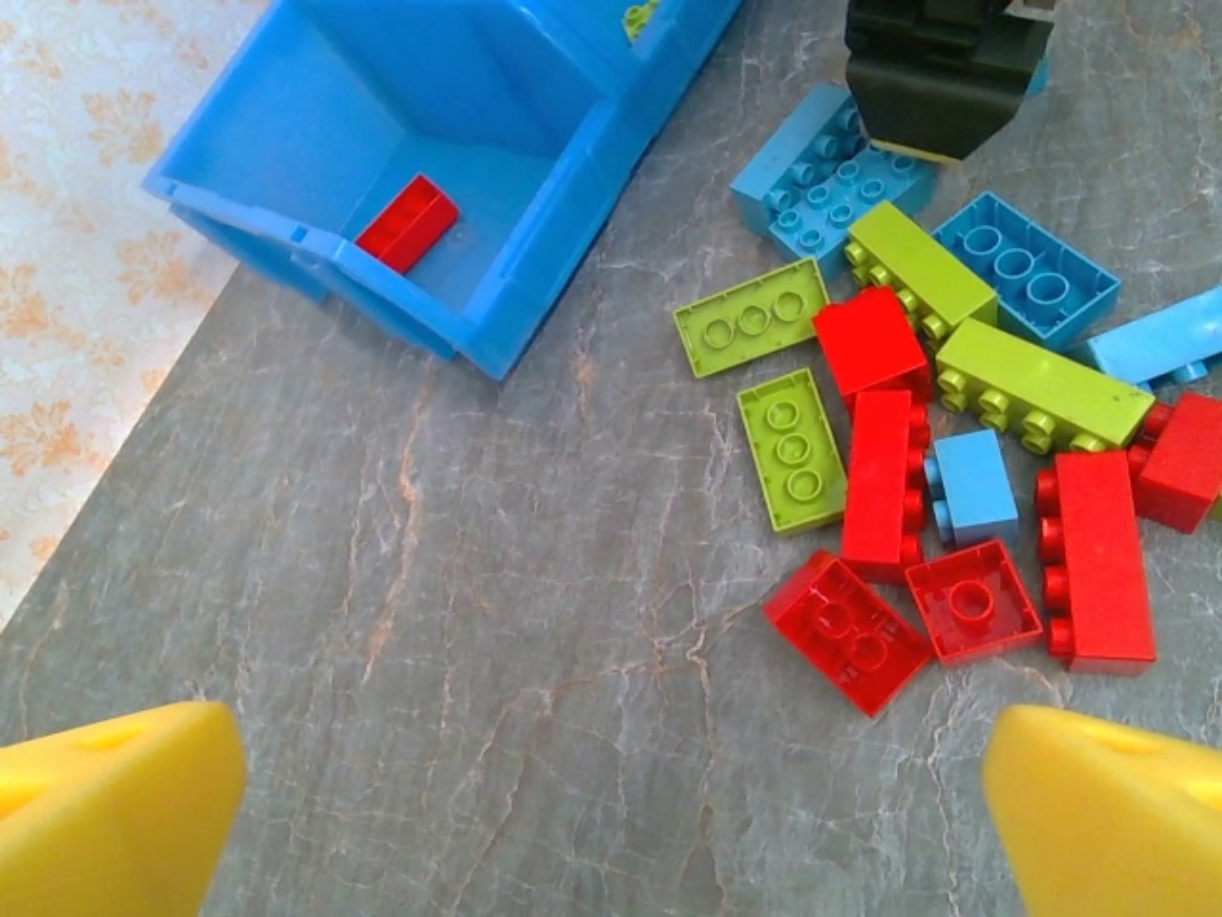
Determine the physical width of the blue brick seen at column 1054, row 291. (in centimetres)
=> ~3.0 cm
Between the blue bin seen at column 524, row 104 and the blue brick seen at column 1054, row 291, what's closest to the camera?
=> The blue brick
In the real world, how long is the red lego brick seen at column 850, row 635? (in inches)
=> ~2.0 in
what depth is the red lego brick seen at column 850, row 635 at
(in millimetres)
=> ~257 mm
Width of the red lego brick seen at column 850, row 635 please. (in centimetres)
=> ~3.2 cm
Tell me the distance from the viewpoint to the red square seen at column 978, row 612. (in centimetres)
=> ~24.5 cm
